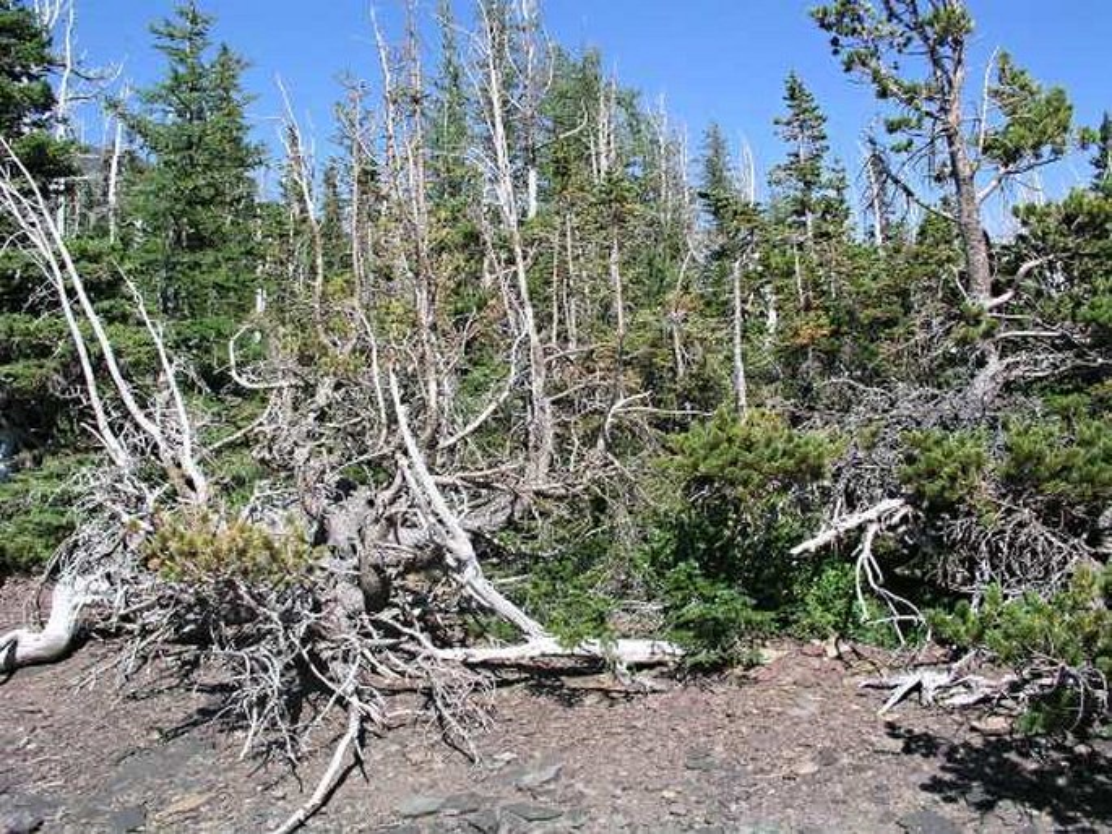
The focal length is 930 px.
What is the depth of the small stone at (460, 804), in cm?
597.7
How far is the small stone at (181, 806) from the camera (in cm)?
612.5
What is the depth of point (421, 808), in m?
5.977
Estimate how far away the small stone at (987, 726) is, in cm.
643.4
